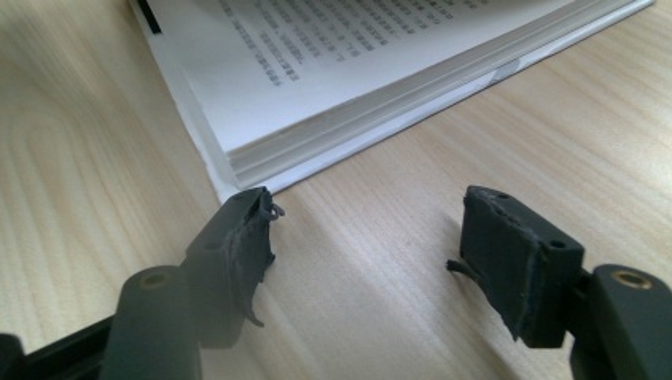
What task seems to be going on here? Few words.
Possibly handling or approaching a book
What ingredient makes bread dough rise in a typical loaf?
Yeast
The surface at (152, 186) or the point located at (333, 72), farther from camera?
the point located at (333, 72)
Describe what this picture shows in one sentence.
A wrist-camera view of two worn black gripper fingers over a light wood-grain surface, with part of an open book with printed text at the top.
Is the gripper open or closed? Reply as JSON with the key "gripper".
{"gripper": "open"}
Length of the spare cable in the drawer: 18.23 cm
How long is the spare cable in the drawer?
18.23 cm
